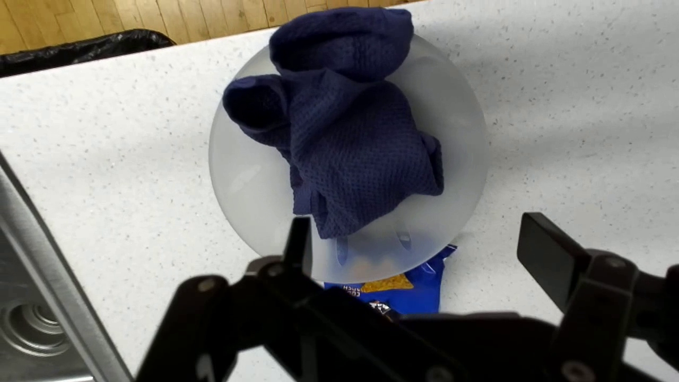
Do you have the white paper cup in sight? Nope.
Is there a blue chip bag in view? Yep.
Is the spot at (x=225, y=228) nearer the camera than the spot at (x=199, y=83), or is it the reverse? spot at (x=199, y=83)
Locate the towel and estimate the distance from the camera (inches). (x=360, y=143), 12.0 inches
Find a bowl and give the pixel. (x=251, y=185)
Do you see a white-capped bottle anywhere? Nope.
